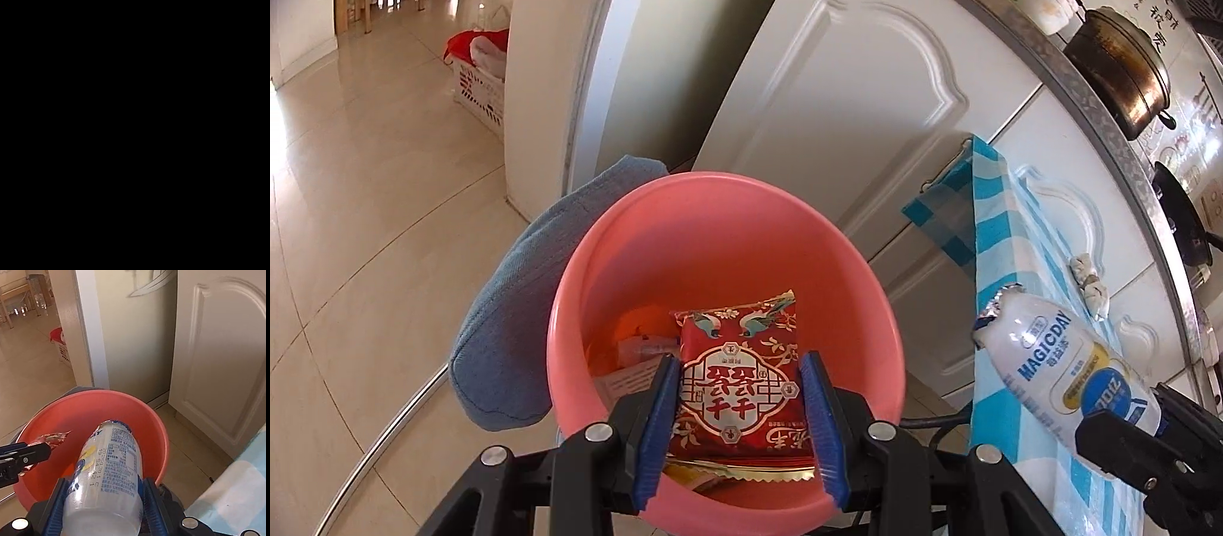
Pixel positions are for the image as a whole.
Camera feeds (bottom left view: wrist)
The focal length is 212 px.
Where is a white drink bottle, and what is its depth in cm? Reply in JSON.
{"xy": [107, 488], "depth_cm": 9.4}
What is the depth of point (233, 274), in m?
0.32
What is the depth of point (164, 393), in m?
0.95
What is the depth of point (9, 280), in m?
1.64
